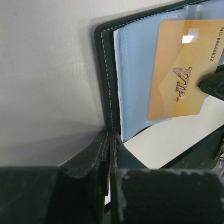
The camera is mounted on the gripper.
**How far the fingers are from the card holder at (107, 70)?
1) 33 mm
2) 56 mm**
2

